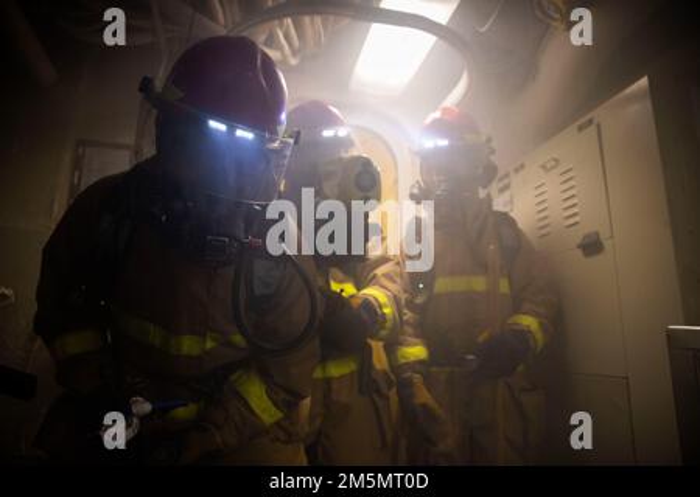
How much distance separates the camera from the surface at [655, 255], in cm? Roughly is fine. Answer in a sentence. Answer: The surface at [655, 255] lies at roughly 116 cm from the camera.
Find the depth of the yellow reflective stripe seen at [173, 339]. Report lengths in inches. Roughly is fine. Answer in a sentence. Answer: The yellow reflective stripe seen at [173, 339] sits 39 in from the camera.
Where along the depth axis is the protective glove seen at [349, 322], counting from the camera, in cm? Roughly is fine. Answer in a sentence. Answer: The protective glove seen at [349, 322] has a depth from the camera of 126 cm.
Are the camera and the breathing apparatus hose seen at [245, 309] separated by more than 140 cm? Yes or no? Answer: No
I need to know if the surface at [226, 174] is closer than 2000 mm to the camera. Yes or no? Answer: Yes
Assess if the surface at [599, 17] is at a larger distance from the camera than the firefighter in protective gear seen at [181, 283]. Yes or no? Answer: Yes
